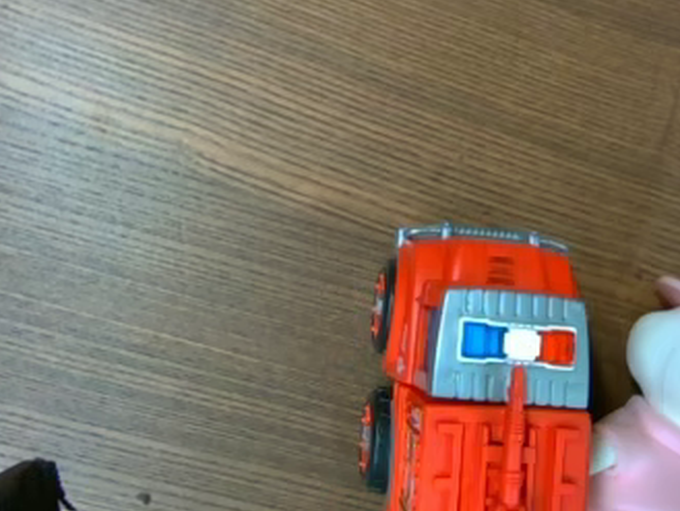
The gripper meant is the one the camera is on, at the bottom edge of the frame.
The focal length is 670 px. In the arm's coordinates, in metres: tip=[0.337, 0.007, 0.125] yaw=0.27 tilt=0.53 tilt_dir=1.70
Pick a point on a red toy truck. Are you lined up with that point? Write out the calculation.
Red toy truck: at (476, 421)
Where the gripper would land: (353, 382)
Offset right in the image ≈ 0.029 m
Offset up in the image ≈ -0.002 m
Image right, in the arm's axes = (cos(yaw), sin(yaw)) = (cos(0.27), sin(0.27)) = (0.964, 0.267)
Image up, in the arm's axes = (-sin(yaw), cos(yaw)) = (-0.267, 0.964)
Move = offset right · image right + offset up · image up = 0.029 · (0.964, 0.267) + (-0.002) · (-0.267, 0.964) = (0.028, 0.006) m
Target = tip + move = (0.337, 0.007) + (0.028, 0.006) = (0.365, 0.013) m
Distance to move = √(0.028² + 0.006²) = 0.029 m
Lined up (within 0.02 m)? 0.029 ≥ 0.02, so no
